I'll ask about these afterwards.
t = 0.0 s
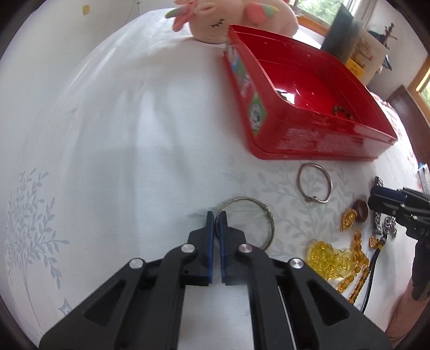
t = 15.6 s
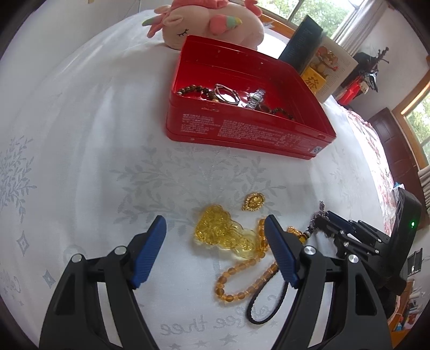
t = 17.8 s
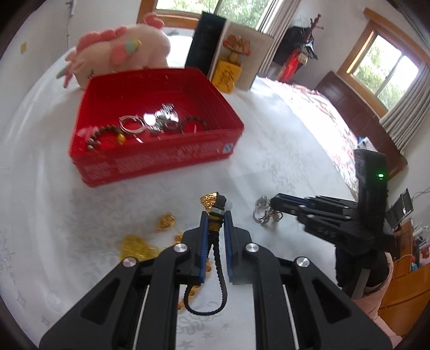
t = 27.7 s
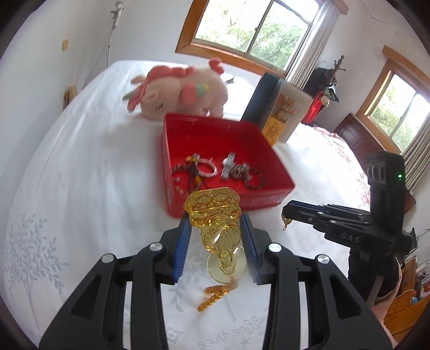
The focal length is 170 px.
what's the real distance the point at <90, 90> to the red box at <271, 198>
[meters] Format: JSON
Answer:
{"answer_m": 0.726}
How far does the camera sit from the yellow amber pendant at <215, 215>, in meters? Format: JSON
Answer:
{"answer_m": 0.113}
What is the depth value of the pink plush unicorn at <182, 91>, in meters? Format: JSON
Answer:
{"answer_m": 0.373}
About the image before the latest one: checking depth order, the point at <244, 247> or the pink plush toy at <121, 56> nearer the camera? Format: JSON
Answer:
{"answer": "point at <244, 247>"}
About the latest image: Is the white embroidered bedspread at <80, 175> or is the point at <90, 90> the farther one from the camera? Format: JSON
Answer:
{"answer": "point at <90, 90>"}
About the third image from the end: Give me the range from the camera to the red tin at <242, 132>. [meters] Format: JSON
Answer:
{"answer_m": 0.189}
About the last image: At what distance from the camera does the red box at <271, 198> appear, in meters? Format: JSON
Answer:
{"answer_m": 0.306}
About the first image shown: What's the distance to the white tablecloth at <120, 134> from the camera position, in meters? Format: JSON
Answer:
{"answer_m": 0.149}
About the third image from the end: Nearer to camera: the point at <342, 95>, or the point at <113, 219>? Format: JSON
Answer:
{"answer": "point at <113, 219>"}
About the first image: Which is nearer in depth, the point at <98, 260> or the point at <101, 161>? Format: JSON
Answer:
{"answer": "point at <98, 260>"}
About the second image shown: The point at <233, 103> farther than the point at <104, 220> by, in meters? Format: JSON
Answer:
{"answer_m": 0.117}
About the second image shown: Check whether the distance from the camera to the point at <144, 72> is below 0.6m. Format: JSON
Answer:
{"answer": true}
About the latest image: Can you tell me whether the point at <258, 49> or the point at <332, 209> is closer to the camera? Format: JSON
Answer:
{"answer": "point at <332, 209>"}
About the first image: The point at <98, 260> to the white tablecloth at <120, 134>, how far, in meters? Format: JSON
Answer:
{"answer_m": 0.125}
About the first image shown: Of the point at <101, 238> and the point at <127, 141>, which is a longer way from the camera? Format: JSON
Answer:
{"answer": "point at <127, 141>"}
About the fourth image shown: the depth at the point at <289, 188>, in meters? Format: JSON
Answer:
{"answer_m": 0.302}
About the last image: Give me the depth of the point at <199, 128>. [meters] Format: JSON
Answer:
{"answer_m": 0.407}
